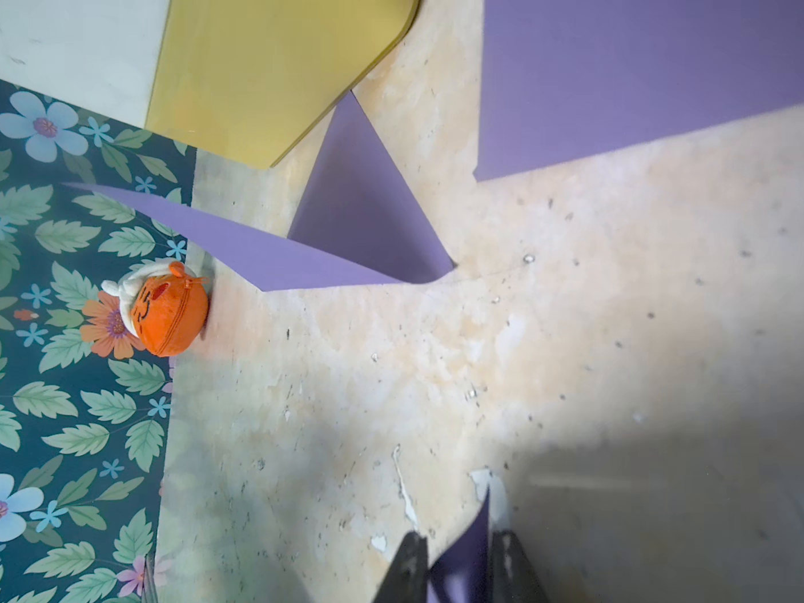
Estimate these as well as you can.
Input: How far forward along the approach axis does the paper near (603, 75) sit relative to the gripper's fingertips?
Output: I'd say 4.9 cm.
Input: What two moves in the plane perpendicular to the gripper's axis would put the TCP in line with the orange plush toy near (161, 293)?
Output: You'd move 30.1 cm left and 5.5 cm down.
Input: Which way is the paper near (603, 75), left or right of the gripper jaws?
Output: The answer is right.
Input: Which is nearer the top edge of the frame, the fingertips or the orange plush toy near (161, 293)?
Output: The orange plush toy near (161, 293) is closer to the top edge than the fingertips.
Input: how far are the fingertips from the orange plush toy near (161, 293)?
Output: 43.5 cm away.
